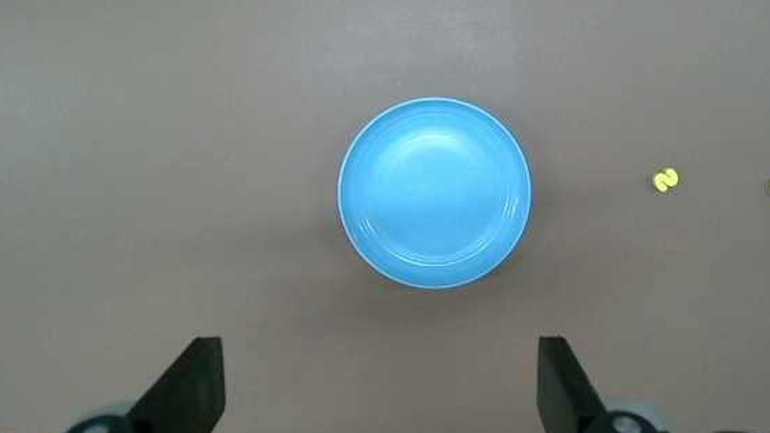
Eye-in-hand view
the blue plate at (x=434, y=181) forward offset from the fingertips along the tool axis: 0.401 meters
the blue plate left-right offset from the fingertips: 0.029 meters to the right
